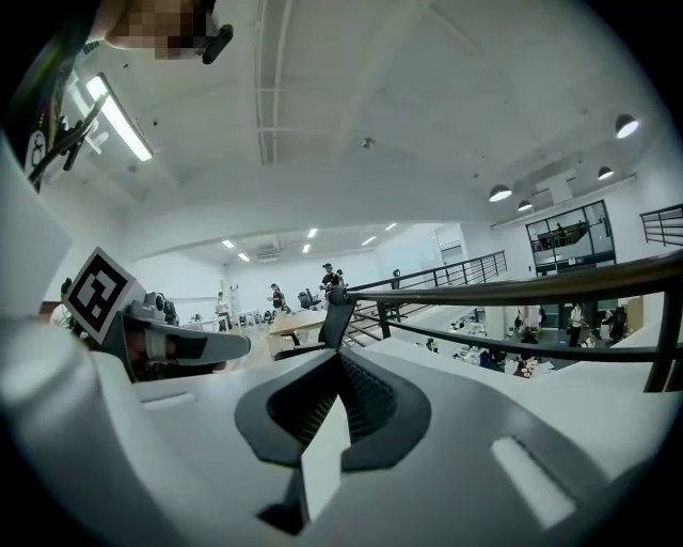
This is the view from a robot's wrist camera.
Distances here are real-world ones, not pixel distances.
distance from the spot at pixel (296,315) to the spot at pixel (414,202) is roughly 3.23 meters
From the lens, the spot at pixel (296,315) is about 2.31 meters away.
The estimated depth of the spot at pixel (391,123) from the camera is 2.00 meters.
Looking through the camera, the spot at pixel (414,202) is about 3.18 meters away.
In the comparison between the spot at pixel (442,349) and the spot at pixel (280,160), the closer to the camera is the spot at pixel (280,160).
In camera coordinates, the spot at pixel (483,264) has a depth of 4.16 meters.
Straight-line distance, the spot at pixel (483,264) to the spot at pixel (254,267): 7.52 meters.
